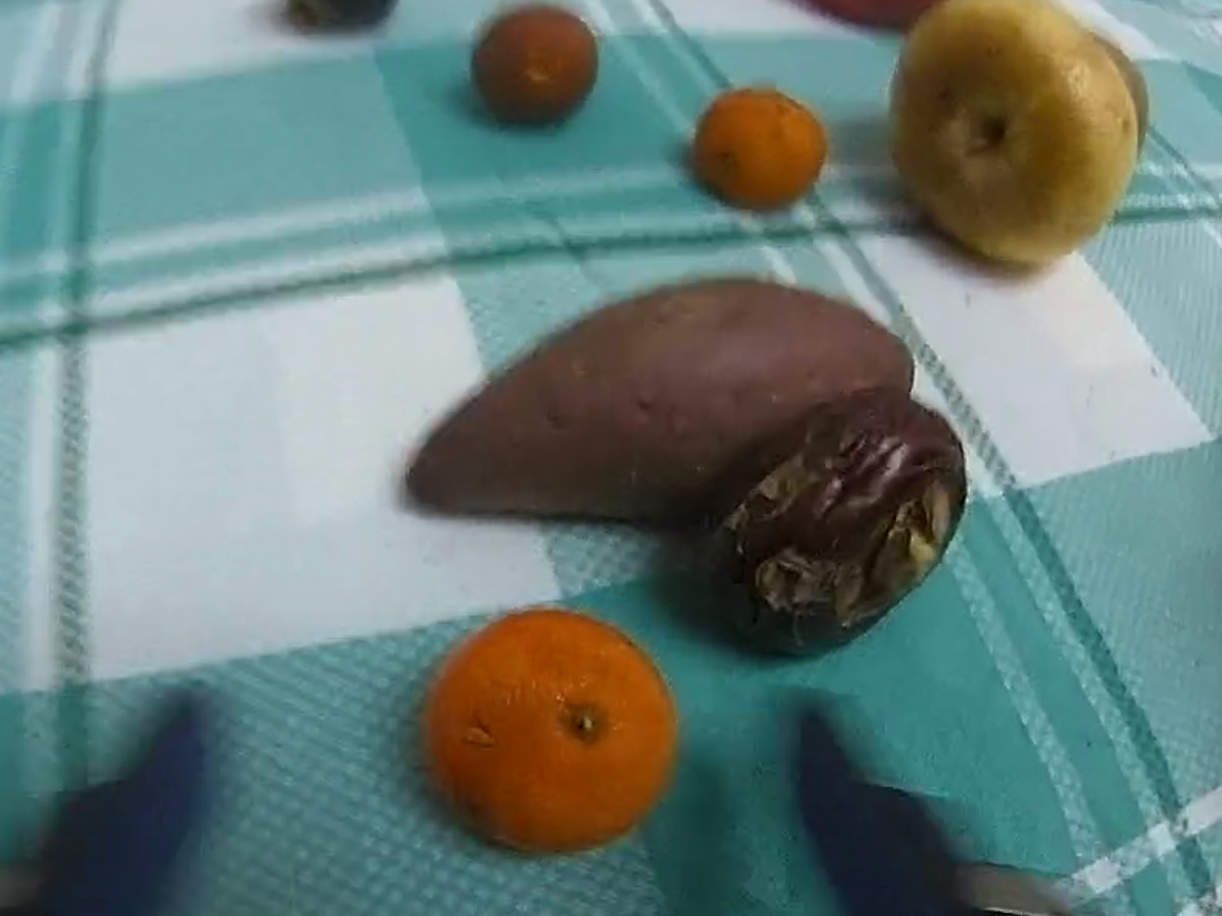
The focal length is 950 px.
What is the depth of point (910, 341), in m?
0.192
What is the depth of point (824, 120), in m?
0.246
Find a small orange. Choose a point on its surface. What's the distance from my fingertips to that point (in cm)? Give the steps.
Where the fingertips would meet: at (493, 699), depth ~ 13.1 cm
Small orange: at (547, 730), depth ~ 11.4 cm
Forward = object depth - fingertip depth = 11.4 - 13.1 = -1.7 cm
Right of the fingertips ~ 0.7 cm
Down from the fingertips ~ 0.0 cm
Total distance = sqrt(forward**2 + right**2 + down**2) = sqrt((-1.7)**2 + 0.7**2 + 0.0**2) = 1.8 cm
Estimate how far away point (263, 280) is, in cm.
19.2
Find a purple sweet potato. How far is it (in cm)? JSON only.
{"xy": [660, 400], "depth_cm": 14.1}
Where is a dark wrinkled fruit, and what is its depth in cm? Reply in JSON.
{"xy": [836, 543], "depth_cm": 12.6}
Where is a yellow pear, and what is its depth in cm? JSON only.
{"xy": [1015, 146], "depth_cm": 18.4}
